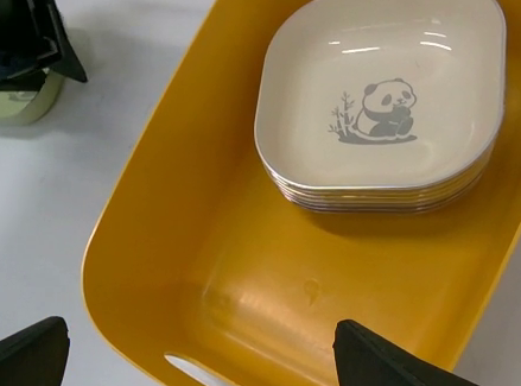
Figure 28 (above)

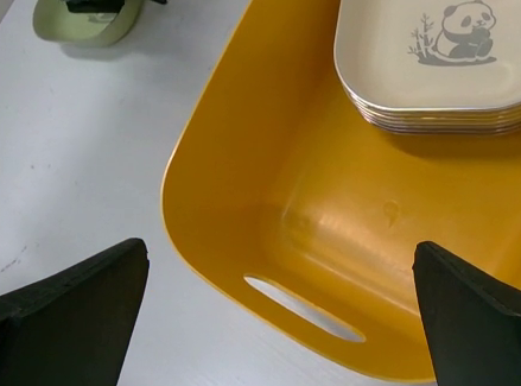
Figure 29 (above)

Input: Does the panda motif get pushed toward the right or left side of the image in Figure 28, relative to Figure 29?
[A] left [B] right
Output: A
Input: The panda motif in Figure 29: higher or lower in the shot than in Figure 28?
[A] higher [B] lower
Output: A
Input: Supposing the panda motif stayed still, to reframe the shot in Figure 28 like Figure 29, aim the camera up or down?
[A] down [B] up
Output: A
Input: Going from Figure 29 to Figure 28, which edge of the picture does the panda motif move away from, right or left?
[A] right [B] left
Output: A
